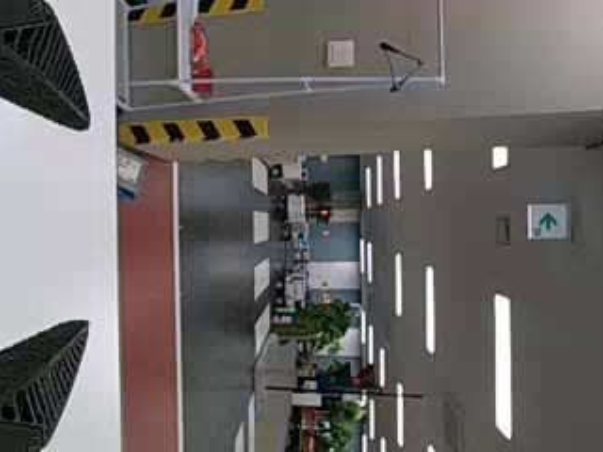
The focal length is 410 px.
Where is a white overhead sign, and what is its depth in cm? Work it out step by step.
Location: (547, 215)
Edge pixels: (548, 204), (548, 238)
Apparent span = 238 - 204 = 34 px
Real span ~ 22.1 cm
Depth = focal length * real span / apparent span = 410 * 22.1 / 34 = 266.5 cm
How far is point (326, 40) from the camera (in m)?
1.970
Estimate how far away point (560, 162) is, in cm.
277.1
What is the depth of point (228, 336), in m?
4.864
